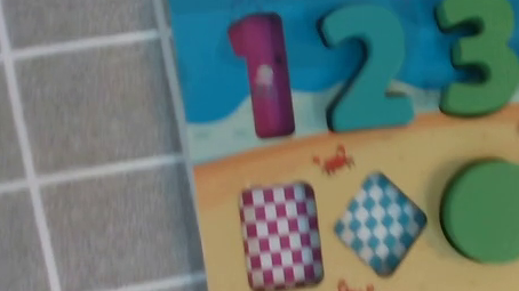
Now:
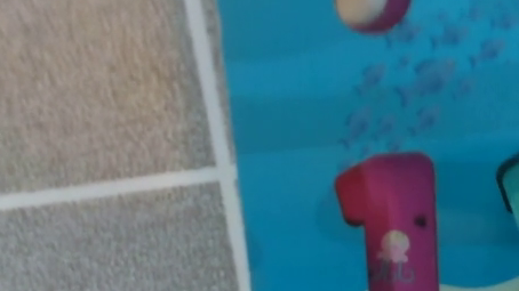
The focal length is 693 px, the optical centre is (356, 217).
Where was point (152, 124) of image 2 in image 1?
[120, 5]
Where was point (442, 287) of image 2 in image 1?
[293, 91]
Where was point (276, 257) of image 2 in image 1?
[196, 75]
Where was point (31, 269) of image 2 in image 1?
[44, 95]
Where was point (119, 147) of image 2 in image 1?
[101, 19]
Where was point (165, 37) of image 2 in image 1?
out of view
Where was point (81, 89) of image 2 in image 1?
out of view
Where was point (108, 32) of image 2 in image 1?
out of view
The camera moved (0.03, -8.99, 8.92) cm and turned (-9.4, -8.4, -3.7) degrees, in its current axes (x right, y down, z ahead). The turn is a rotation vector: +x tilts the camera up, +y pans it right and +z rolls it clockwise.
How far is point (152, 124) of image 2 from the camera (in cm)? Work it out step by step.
Same point in image 1: (120, 5)
Lens distortion: small
Without the rotation = (120, 5) rotated by (9.4, 8.4, 3.7) degrees = (235, -129)
Shift in y = -129 - 124 = -253 px
Pixels from centre = -129 - 217 = -346 px
Depth = (focal length × move down - pixels from centre × move ahead) / shift = (693 × (-8.99) - (-346) × 8.92) / (-253) = (-6230.07 - (-3086.32)) / (-253) = -3143.75 / (-253) = 12.4 cm
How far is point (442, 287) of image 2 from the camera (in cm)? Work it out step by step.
Same point in image 1: (293, 91)
Lens distortion: small
Without the rotation = (293, 91) rotated by (9.4, 8.4, 3.7) degrees = (407, -32)
Shift in y = -32 - 287 = -319 px
Pixels from centre = -32 - 217 = -249 px
Depth = (focal length × move down - pixels from centre × move ahead) / shift = (693 × (-8.99) - (-249) × 8.92) / (-319) = (-6230.07 - (-2221.08)) / (-319) = -4008.99 / (-319) = 12.6 cm
